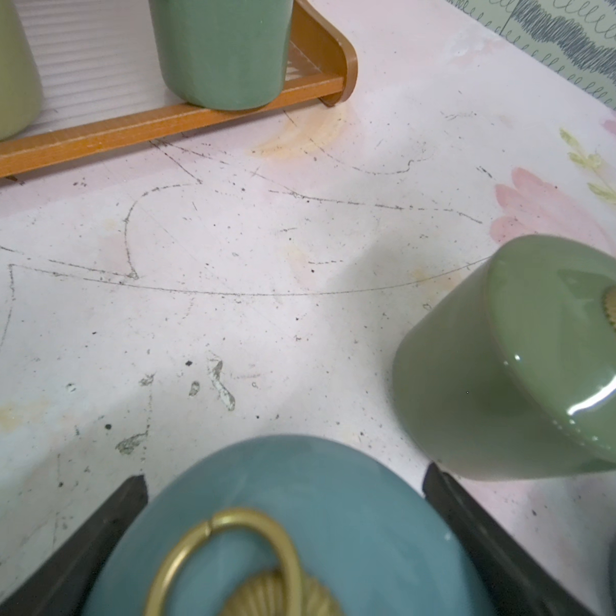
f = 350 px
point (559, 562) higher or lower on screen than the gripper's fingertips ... lower
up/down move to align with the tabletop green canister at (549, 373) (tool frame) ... 2.7cm up
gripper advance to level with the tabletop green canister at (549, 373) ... 1.5cm
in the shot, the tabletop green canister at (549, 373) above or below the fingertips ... above
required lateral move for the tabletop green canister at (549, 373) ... right
